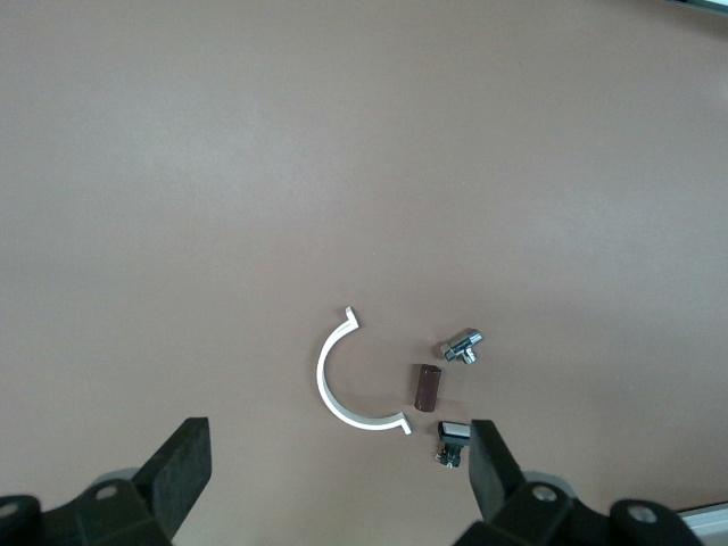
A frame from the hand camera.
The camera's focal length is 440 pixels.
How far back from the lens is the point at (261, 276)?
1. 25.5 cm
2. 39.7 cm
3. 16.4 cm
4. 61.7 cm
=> 4
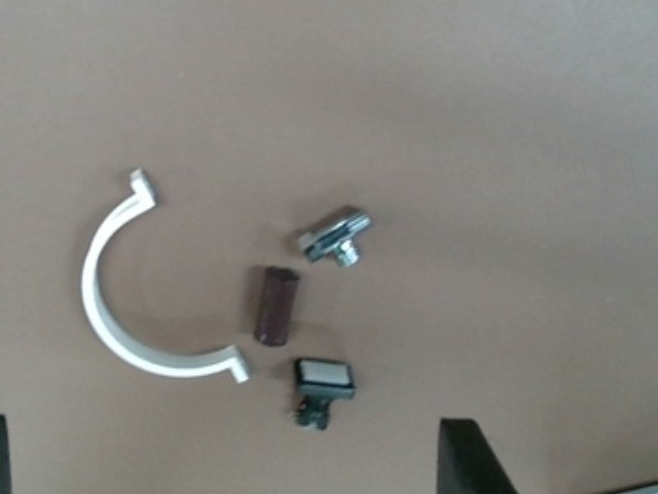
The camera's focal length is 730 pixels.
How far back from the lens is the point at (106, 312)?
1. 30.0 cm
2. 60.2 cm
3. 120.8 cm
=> 2
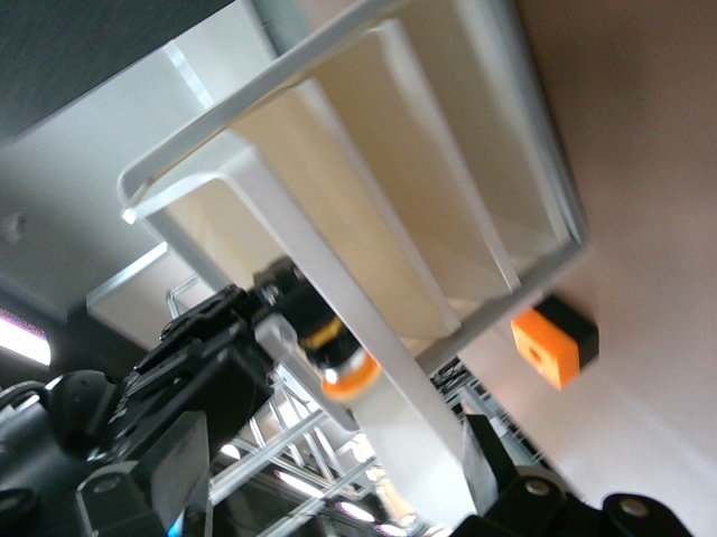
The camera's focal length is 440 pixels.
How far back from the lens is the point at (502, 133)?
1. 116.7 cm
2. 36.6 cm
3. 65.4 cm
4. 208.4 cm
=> 2
